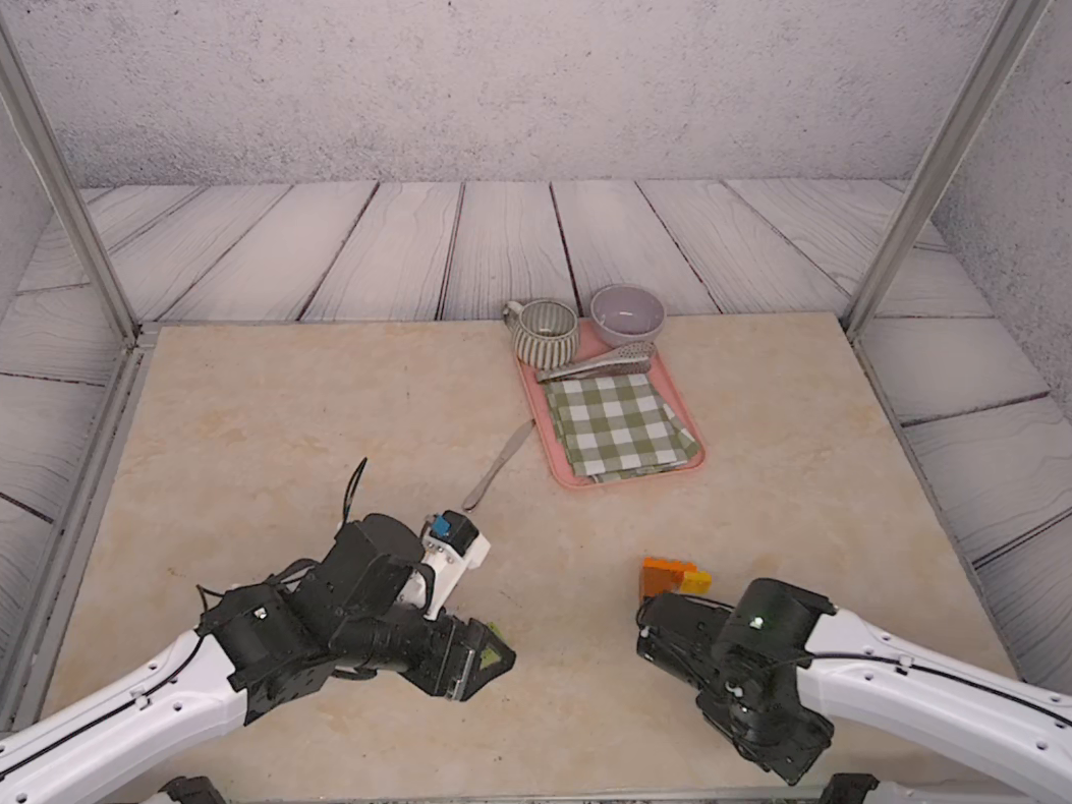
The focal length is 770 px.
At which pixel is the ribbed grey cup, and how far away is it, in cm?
(546, 333), 112.9 cm
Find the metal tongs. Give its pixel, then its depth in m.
(617, 361), 1.126 m
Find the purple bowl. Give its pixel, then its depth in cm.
(623, 316), 120.5 cm
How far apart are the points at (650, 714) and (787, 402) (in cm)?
52.1
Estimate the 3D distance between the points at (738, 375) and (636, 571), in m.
0.385
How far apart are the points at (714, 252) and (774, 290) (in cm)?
13.5
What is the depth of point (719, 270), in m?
1.207
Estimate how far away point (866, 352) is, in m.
1.259
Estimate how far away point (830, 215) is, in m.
1.125
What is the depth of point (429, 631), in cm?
65.4
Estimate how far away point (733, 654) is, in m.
0.565
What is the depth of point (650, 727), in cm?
84.1
